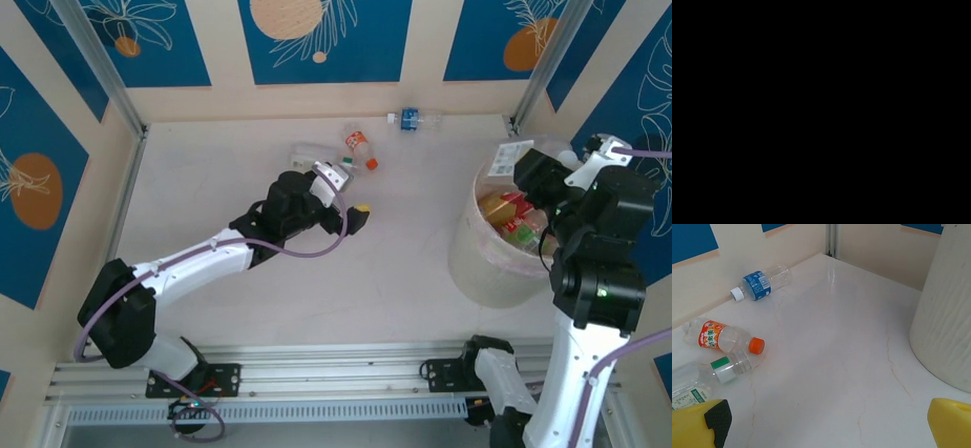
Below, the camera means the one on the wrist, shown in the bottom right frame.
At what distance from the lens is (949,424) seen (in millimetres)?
78

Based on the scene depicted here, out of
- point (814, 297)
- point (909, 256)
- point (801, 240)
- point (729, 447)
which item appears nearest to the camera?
point (729, 447)

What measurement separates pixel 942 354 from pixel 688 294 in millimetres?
534

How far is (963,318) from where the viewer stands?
27.2cm

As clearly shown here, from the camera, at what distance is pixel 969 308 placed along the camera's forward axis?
0.847 feet

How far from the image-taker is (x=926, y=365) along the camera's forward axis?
368 millimetres

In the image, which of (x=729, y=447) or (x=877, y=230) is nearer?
(x=729, y=447)

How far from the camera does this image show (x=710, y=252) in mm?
444

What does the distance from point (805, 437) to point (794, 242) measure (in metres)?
0.547

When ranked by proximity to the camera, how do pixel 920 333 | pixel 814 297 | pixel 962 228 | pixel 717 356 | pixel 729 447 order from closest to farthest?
pixel 962 228
pixel 729 447
pixel 920 333
pixel 717 356
pixel 814 297

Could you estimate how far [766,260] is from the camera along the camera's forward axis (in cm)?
56.7

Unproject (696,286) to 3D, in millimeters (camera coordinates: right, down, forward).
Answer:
(-287, -113, 456)

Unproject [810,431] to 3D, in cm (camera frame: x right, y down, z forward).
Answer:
(-1.6, 14.3, 29.8)

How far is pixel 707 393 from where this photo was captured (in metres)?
0.310

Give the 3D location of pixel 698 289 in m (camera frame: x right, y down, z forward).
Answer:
(-0.285, -0.108, 0.462)

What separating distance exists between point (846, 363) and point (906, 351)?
128 millimetres

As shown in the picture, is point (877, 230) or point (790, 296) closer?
point (790, 296)

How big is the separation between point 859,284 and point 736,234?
340 millimetres

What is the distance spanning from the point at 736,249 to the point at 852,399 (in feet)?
1.437

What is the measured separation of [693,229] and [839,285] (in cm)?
36.0

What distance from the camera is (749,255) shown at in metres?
0.519

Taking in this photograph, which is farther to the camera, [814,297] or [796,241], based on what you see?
[796,241]

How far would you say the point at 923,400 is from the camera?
0.327 m
